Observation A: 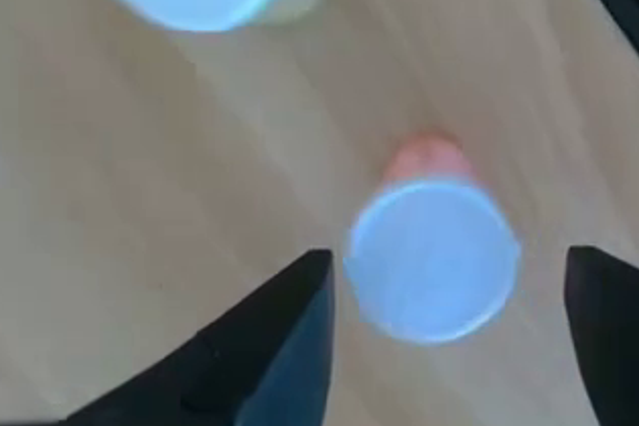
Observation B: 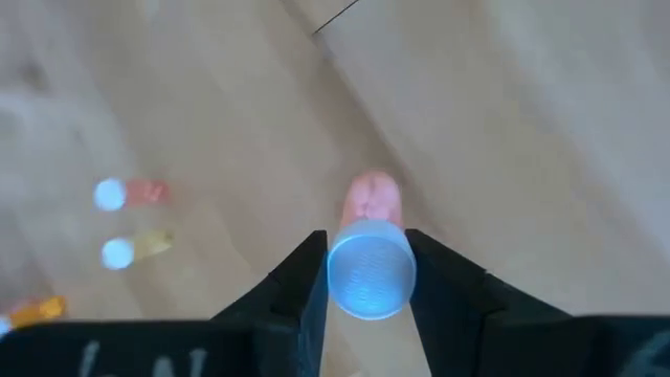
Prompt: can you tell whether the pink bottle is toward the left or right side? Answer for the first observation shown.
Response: right

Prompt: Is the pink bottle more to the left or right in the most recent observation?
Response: left

